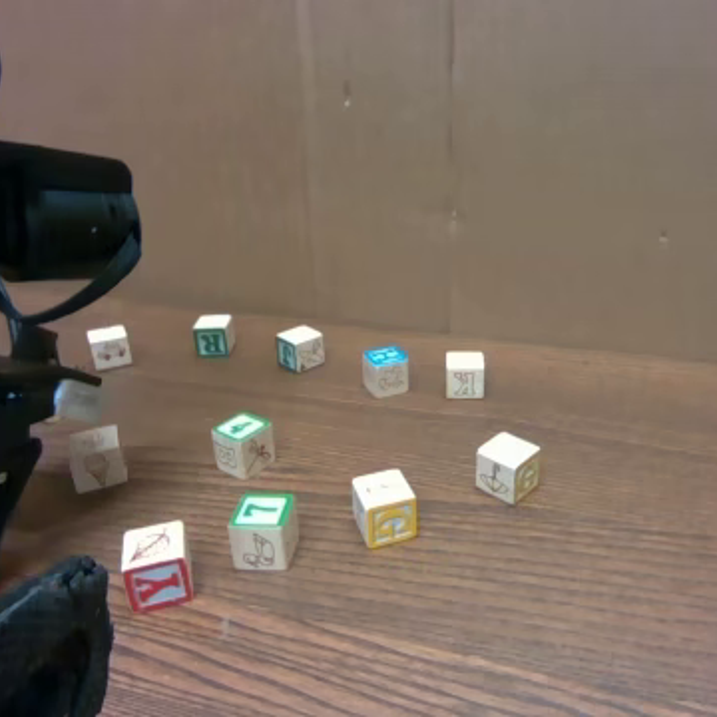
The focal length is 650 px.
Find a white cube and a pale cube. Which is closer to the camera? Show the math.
White cube: at (506, 477), depth ≈ 39.8 cm
Pale cube: at (263, 520), depth ≈ 34.4 cm
Comparison: 34.4 < 39.8
Answer: pale cube
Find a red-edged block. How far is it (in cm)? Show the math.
Position in the image: (158, 586)
Opposite edges: (148, 526), (164, 606)
Size in the image = √((164 − 148)² + (606 − 526)²) = 82 px
Real size ≈ 4.1 cm
Distance from the camera = focal length × real size ÷ size in the image = 650 × 4.1 ÷ 82 = 32.5 cm
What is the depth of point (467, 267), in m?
0.619
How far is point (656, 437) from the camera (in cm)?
47.6
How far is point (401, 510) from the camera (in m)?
0.365
